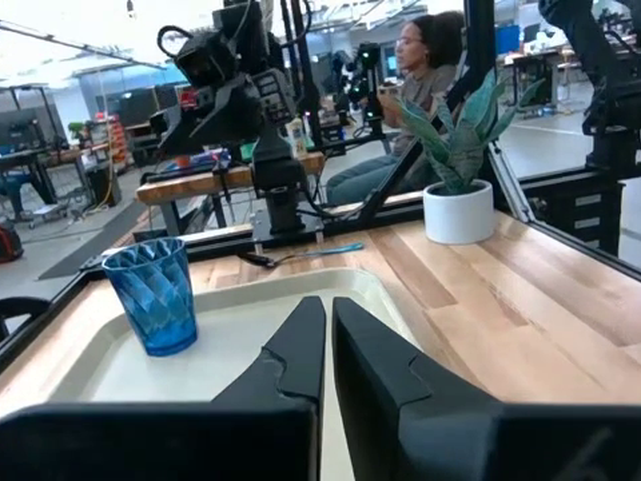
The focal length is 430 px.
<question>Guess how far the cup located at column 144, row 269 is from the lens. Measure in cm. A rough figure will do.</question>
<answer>I'd say 44 cm.</answer>
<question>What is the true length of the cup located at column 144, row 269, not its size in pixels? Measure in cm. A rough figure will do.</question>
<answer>I'd put the cup located at column 144, row 269 at 13 cm.</answer>
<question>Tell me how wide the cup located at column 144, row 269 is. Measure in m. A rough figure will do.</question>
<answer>It measures about 0.07 m.</answer>
